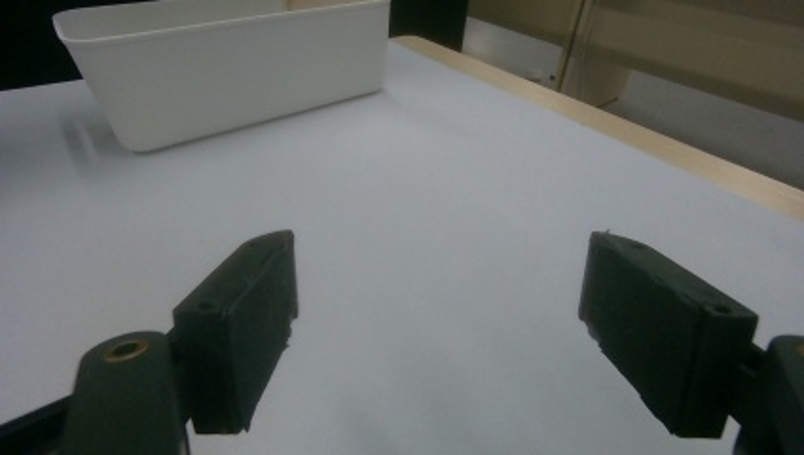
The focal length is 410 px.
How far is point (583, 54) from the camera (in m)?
1.664
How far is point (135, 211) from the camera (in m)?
0.288
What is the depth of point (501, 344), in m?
0.217
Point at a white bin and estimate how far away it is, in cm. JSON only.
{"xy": [200, 67], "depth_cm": 32.8}
